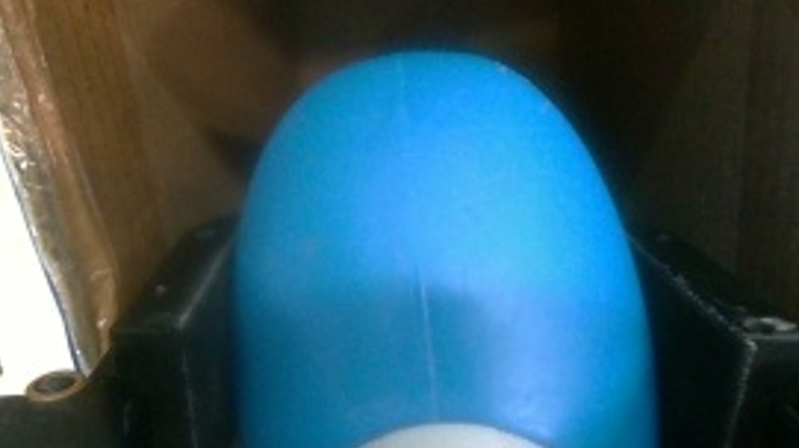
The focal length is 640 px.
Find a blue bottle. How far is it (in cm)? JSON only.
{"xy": [440, 305], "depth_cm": 7.5}
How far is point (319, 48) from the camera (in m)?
0.222
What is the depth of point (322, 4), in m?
0.218
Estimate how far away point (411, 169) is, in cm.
8.2
